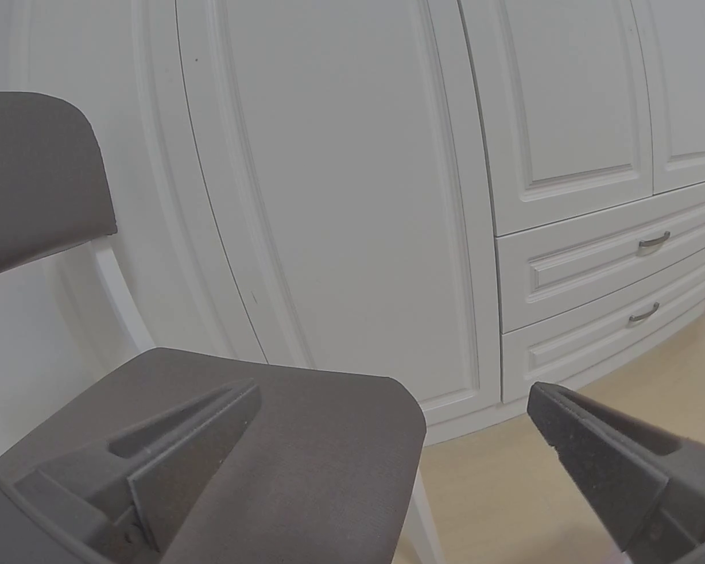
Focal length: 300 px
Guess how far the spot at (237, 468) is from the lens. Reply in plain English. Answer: Along the camera's viewing axis, the spot at (237, 468) is 17 cm out.
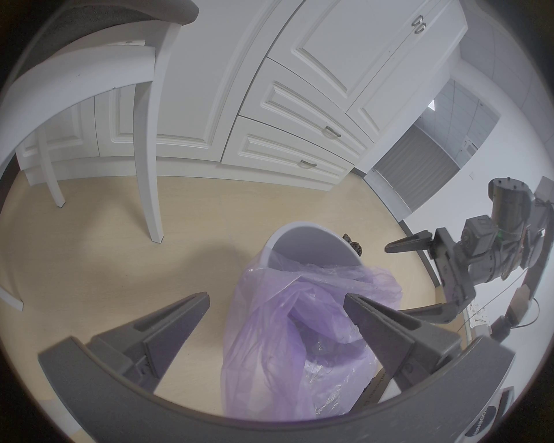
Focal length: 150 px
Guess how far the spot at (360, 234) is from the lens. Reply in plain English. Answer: Along the camera's viewing axis, the spot at (360, 234) is 89 cm out.
